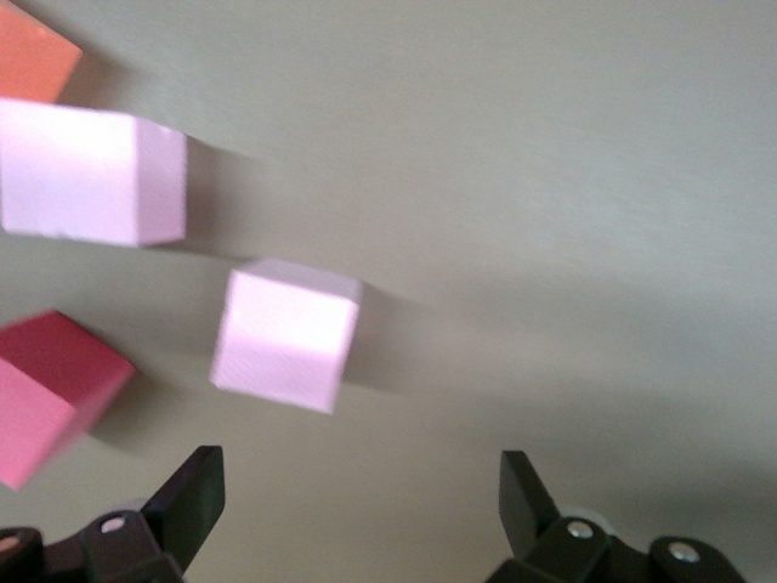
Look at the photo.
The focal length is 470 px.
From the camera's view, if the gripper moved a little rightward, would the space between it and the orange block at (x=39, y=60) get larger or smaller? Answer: Larger
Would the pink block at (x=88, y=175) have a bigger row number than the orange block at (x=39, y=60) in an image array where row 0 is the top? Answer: Yes
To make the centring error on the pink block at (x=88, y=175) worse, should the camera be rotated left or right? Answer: Right
